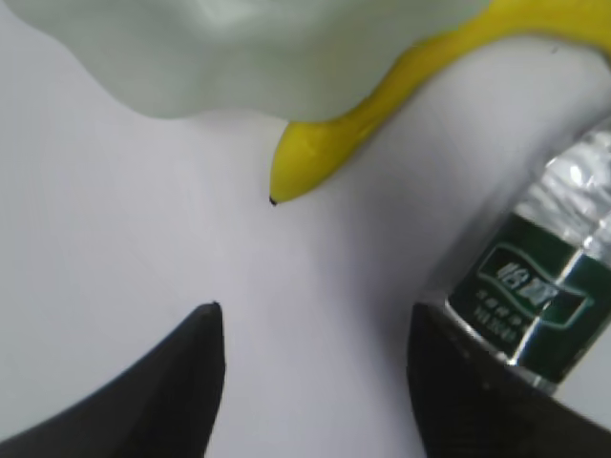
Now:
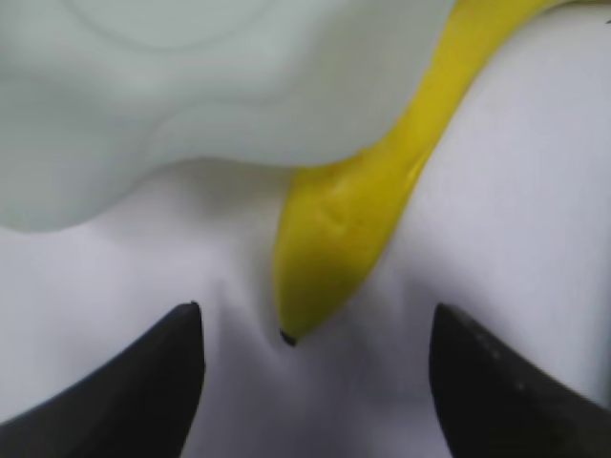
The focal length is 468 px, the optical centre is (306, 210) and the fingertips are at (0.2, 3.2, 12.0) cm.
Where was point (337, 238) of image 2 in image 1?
[311, 157]
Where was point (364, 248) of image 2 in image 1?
[325, 166]
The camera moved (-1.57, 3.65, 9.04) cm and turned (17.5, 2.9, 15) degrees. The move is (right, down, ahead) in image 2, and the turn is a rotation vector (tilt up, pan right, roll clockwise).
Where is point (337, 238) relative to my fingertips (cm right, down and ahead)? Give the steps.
Same point in image 1: (311, 157)
Lens distortion: small
With the camera's turn undone = (311, 157) rotated by (-17.5, -2.9, -15) degrees = (292, 303)
Parallax in y = 303 − 238 = 65 px
Pixels from centre = 303 − 210 = 93 px
Depth = (focal length × move down − pixels from centre × move ahead) / parallax = (468 × 3.65 − 93 × 9.04) / 65 = (1708.2 − 840.72) / 65 = 867.48 / 65 = 13.3 cm
Right of the camera = (x − centre x) × depth / focal length = (337 − 306) × 13.3 / 468 = 0.9 cm
Down from the camera = (y − centre y) × depth / focal length = (238 − 210) × 13.3 / 468 = 0.8 cm
Offset = (right, down, depth) − fingertips = (0.9, 0.8, 13.3) − (0.2, 3.2, 12.0) = (0.7, -2.4, 1.3) cm
Between the fingers? no
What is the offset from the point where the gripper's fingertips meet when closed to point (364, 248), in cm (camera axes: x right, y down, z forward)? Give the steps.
Same point in image 1: (325, 166)
Lens distortion: small
With the camera's turn undone = (325, 166) rotated by (-17.5, -2.9, -15) degrees = (308, 309)
Parallax in y = 309 − 248 = 61 px
Pixels from centre = 309 − 210 = 99 px
Depth = (focal length × move down − pixels from centre × move ahead) / parallax = (468 × 3.65 − 99 × 9.04) / 61 = (1708.2 − 894.96) / 61 = 813.24 / 61 = 13.3 cm
Right of the camera = (x − centre x) × depth / focal length = (364 − 306) × 13.3 / 468 = 1.6 cm
Down from the camera = (y − centre y) × depth / focal length = (248 − 210) × 13.3 / 468 = 1.1 cm
Offset = (right, down, depth) − fingertips = (1.6, 1.1, 13.3) − (0.2, 3.2, 12.0) = (1.4, -2.1, 1.3) cm
Between the fingers? no
